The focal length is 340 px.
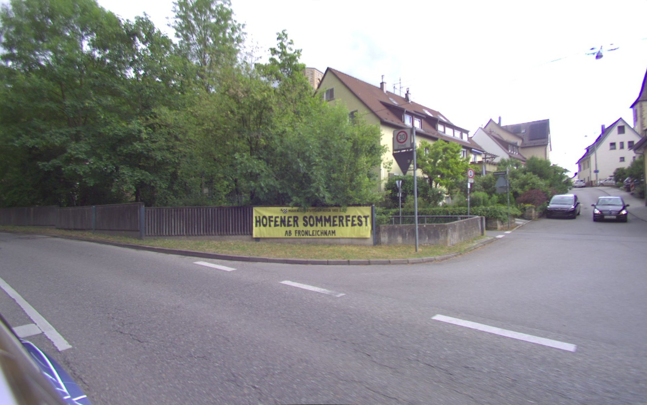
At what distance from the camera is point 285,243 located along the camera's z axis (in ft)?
37.1

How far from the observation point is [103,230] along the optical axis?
13342 millimetres

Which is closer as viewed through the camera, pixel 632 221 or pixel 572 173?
pixel 632 221

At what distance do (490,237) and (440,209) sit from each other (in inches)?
246

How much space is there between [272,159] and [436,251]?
6302 mm

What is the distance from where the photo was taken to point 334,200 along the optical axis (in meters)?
11.4

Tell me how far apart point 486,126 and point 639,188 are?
26.0 m

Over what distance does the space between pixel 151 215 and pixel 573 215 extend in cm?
2709

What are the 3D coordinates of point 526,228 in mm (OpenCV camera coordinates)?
(12756, 1593, 20569)

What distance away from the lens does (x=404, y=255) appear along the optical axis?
898 centimetres

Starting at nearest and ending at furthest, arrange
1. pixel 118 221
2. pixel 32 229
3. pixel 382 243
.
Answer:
pixel 382 243, pixel 118 221, pixel 32 229

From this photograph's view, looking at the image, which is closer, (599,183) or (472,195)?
(472,195)

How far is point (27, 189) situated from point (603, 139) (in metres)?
80.8

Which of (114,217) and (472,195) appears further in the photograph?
(472,195)

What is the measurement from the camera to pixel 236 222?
37.4 feet

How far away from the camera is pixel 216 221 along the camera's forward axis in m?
11.5

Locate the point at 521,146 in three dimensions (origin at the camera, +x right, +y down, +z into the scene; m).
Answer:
(32.71, -8.50, 54.27)

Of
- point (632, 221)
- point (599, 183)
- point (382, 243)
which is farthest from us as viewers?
point (599, 183)

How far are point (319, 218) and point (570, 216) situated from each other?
22081 millimetres

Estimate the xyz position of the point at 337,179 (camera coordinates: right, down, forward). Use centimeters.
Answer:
(66, -73, 1170)

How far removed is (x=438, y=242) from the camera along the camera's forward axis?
11.5 meters

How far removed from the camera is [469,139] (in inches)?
1672

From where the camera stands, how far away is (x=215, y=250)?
364 inches
